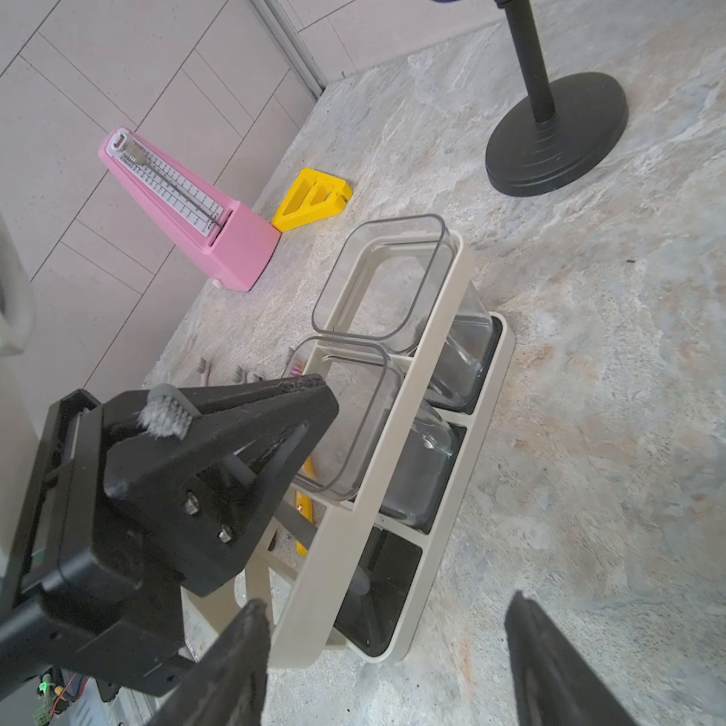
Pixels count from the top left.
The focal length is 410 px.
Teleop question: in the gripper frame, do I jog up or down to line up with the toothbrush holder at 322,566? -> down
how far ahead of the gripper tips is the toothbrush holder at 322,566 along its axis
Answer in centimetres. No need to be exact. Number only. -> 7
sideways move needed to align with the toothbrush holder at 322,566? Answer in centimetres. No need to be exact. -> left by 3
